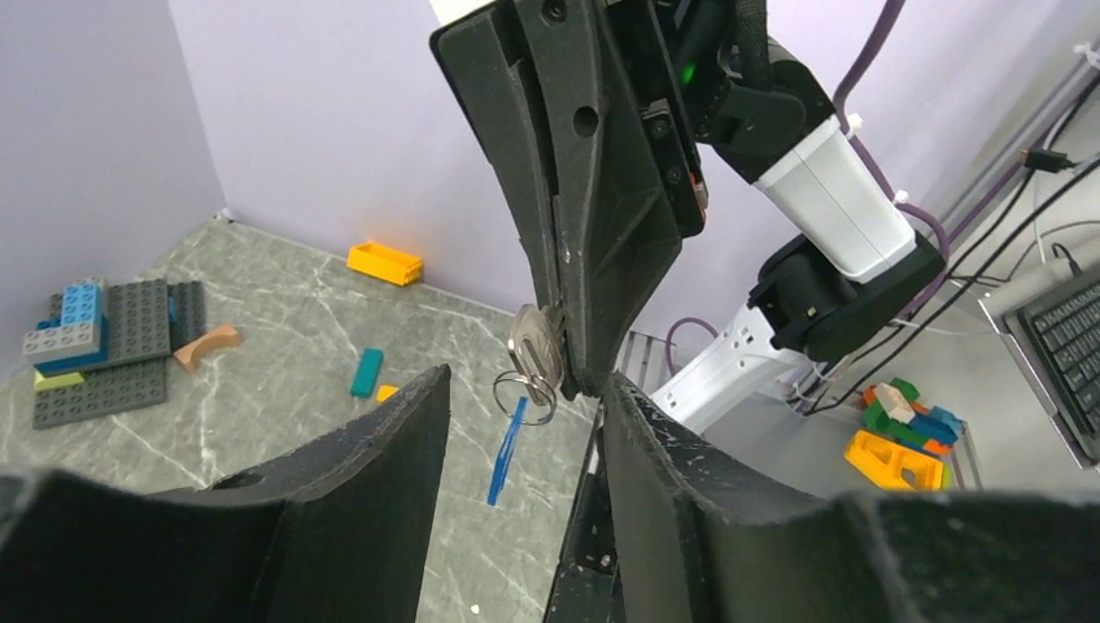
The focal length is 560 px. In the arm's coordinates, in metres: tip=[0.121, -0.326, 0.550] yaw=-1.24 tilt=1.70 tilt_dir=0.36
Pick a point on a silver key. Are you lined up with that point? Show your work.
Silver key: pixel (535, 340)
Spot straight below the gripper: (525, 380)
Error right in the picture ≈ 0.001 m
Error up in the picture ≈ 0.005 m
Picture right, in the arm's axes = (cos(yaw), sin(yaw)) = (cos(-1.24), sin(-1.24)) = (0.325, -0.946)
Picture up, in the arm's axes = (-sin(yaw), cos(yaw)) = (0.946, 0.325)
Move = error right · picture right + error up · picture up = 0.001 · (0.325, -0.946) + 0.005 · (0.946, 0.325) = (0.005, 0.001) m
New position = tip + move = (0.121, -0.326) + (0.005, 0.001) = (0.126, -0.325) m
Length of the move = √(0.005² + 0.001²) = 0.005 m
Lined up (within 0.02 m)? 0.005 < 0.02, so yes
